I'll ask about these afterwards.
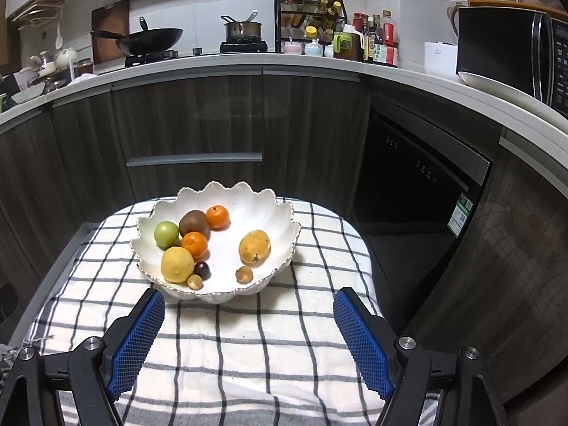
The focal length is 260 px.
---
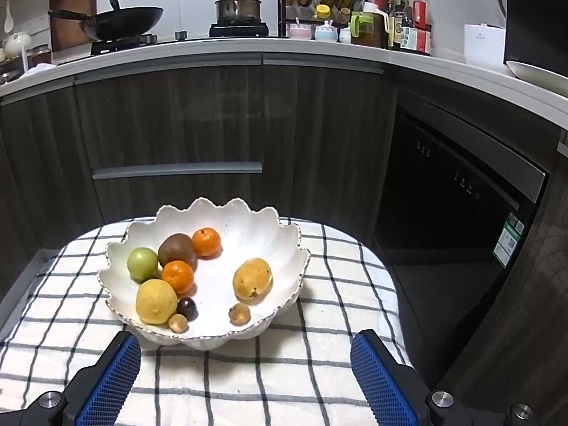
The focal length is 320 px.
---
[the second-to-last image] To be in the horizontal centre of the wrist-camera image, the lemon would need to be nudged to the right.
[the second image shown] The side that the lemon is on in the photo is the left.
